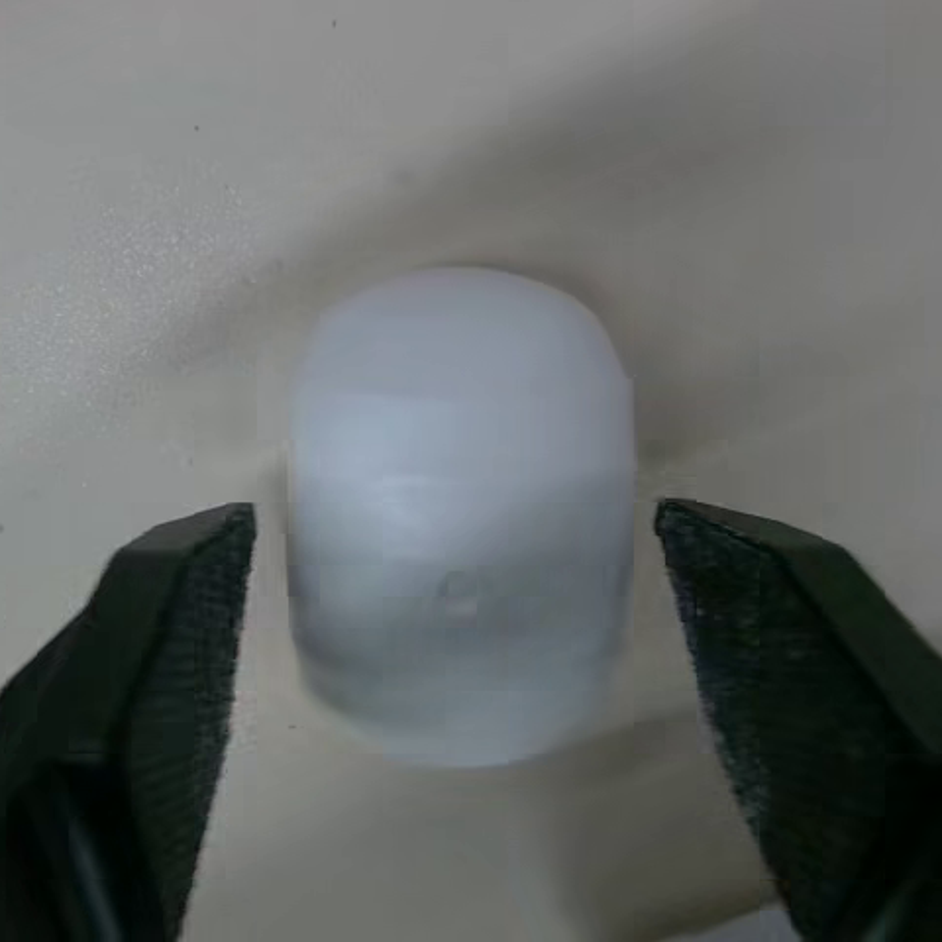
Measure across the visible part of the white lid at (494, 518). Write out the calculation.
Real size ≈ 4.1 cm
Opposite edges: (289, 518), (632, 518)
Size in pixels = 632 - 289 = 343 px
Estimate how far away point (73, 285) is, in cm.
10.8
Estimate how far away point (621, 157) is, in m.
0.10
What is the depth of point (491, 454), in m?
0.08
